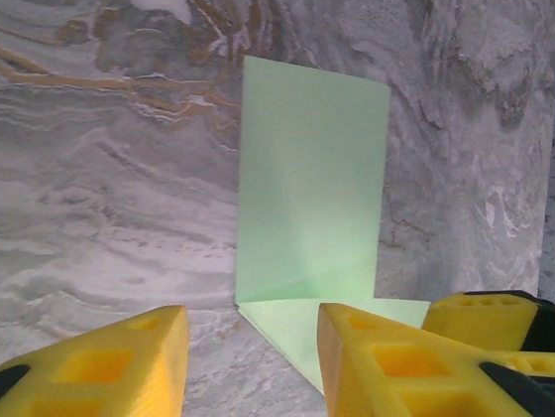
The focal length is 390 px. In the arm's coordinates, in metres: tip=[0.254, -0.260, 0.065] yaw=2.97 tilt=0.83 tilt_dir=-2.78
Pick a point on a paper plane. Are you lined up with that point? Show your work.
Paper plane: at (310, 179)
Spot straight below the gripper: (146, 277)
Gap right in the image ≈ 0.084 m
Gap up in the image ≈ 0.029 m
Image right, in the arm's axes = (cos(yaw), sin(yaw)) = (cos(2.97), sin(2.97)) = (-0.985, 0.171)
Image up, in the arm's axes = (-sin(yaw), cos(yaw)) = (-0.171, -0.985)
Move = gap right * image right + gap up * image up = 0.084 * (-0.985, 0.171) + 0.029 * (-0.171, -0.985) = (-0.088, -0.014) m
Goal = tip + move = (0.254, -0.260) + (-0.088, -0.014) = (0.166, -0.274) m
Length of the move = sqrt((-0.088)^2 + (-0.014)^2) = 0.089 m
Lined up (within 0.02 m)? 0.089 >= 0.02, so no
